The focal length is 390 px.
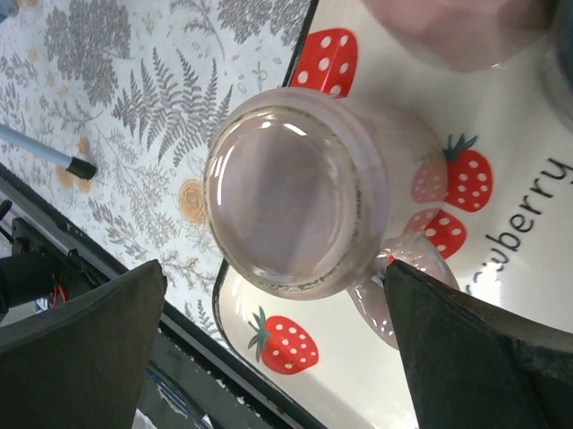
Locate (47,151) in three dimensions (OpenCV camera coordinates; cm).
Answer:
(-23.9, -6.3, 37.7)

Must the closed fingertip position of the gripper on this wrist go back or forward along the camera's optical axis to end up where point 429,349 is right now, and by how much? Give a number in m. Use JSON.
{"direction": "back", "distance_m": 0.043}

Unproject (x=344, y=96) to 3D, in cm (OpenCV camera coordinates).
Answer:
(3.7, -7.5, 24.9)

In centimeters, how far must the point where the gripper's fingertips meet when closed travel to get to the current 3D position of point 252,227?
1.8

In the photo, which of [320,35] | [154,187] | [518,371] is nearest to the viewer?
[518,371]

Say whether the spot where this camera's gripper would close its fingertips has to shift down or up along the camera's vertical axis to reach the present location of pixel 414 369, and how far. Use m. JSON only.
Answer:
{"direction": "down", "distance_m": 0.027}

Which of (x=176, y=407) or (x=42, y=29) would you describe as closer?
(x=176, y=407)

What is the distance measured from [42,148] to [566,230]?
0.427 metres

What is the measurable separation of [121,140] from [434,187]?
307 millimetres

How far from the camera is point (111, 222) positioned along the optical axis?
1.359 feet

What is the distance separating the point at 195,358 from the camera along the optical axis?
37.8 cm

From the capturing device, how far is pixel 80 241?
462 mm

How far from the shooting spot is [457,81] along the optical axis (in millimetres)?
214

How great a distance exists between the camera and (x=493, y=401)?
0.075m

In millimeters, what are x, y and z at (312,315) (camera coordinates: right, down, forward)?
(19, 75, 288)

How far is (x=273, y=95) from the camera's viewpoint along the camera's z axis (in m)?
0.144

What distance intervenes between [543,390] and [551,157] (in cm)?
17.4

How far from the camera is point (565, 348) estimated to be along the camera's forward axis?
64mm

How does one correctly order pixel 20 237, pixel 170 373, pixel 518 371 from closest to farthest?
1. pixel 518 371
2. pixel 170 373
3. pixel 20 237

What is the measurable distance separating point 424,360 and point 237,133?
0.336 feet

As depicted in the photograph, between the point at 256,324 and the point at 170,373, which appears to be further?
the point at 170,373

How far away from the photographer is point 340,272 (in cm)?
13.9

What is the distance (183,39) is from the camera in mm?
318

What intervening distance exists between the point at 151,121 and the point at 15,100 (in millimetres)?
269

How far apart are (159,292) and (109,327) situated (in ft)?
0.136

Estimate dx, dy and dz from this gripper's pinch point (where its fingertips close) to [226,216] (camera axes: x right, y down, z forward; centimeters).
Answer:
(-2.1, -1.9, 1.3)

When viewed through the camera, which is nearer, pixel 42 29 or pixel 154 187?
pixel 154 187
